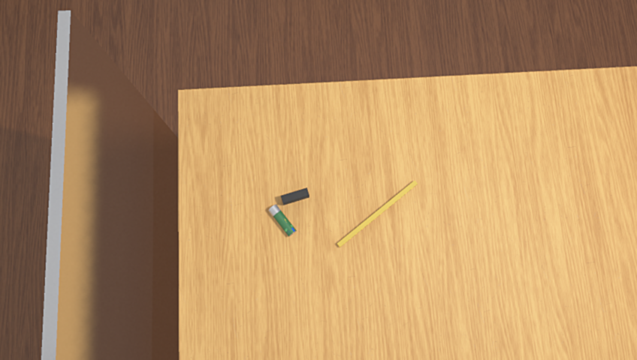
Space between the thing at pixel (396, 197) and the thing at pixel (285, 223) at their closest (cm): 9
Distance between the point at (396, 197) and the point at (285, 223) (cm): 24
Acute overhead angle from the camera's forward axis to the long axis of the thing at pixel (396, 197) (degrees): 49
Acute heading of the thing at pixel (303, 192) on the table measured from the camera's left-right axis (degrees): 17
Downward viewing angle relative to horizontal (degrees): 78
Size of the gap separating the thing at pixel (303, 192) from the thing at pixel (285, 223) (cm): 1
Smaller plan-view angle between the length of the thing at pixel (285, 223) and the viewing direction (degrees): 40
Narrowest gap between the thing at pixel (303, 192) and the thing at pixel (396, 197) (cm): 11
